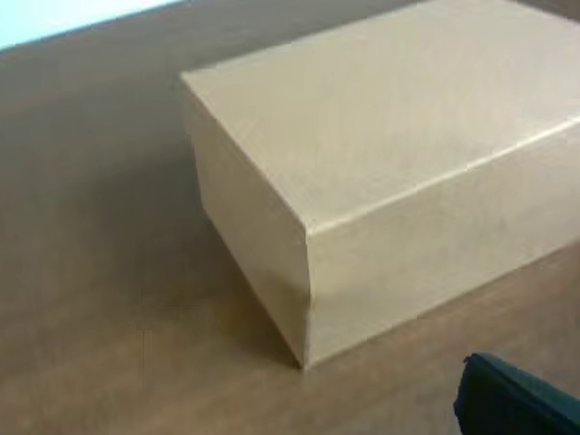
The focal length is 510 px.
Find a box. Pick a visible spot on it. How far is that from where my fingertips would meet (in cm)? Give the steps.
Where the fingertips would meet: at (211, 381), depth ≈ 9.5 cm
Box: at (420, 143), depth ≈ 20.9 cm
Ahead = object depth − fingertip depth = 20.9 − 9.5 = 11.4 cm
Right of the fingertips ≈ 8.5 cm
Down from the fingertips ≈ -5.8 cm
Straight-line distance = √(ahead² + right² + down²) = √(11.4² + 8.5² + (-5.8)²) = 15.4 cm
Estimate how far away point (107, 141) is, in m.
0.41
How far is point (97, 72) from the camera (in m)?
0.50
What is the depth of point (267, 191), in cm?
20.7
